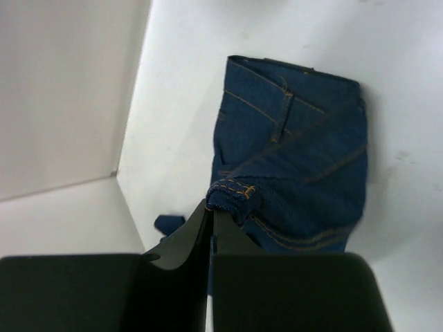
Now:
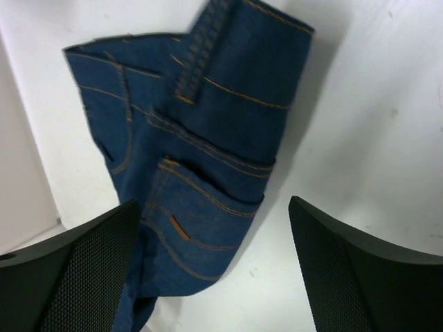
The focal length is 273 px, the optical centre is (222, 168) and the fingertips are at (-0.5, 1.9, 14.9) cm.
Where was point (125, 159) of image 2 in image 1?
[237, 168]
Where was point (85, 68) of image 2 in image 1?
[242, 80]
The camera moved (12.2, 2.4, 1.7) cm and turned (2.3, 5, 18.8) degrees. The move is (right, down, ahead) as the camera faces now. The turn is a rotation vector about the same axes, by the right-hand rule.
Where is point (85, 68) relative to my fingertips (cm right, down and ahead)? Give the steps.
Match in image 1: (242, 80)
Lens distortion: small
Without the rotation = (242, 80) rotated by (-2.3, -5, -18.8) degrees = (191, 94)
Parallax in x = 191 - 85 = 106 px
Pixels from centre = 191 - 222 = -31 px
Depth = (focal length × move right - pixels from centre × move ahead) / parallax = (273 × 12.2 - (-31) × 1.7) / 106 = (3330.6 - (-52.7)) / 106 = 3383.3 / 106 = 31.9 cm
Right of the camera ≈ -16.2 cm
Down from the camera ≈ -11.8 cm
Offset = (right, down, depth) - fingertips = (-16.2, -11.8, 31.9) - (-0.5, 1.9, 14.9) = (-15.7, -13.7, 17.0) cm
Between the fingers? no
